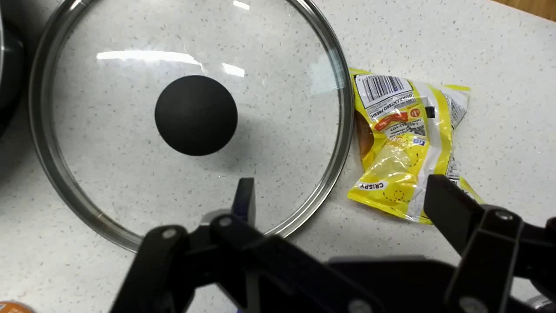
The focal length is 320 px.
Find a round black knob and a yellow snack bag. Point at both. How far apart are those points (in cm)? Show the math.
Round black knob: pixel (196, 111), depth ≈ 22.7 cm
Yellow snack bag: pixel (410, 112), depth ≈ 27.6 cm
Difference across the image ≈ 17.3 cm
Depth difference = 27.6 − 22.7 = 4.9 cm
Distance = √(difference across the image² + depth difference²) = √(17.3² + 4.9²) = 18.0 cm
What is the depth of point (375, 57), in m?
0.311
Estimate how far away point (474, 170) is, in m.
0.345
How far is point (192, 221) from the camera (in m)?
0.305
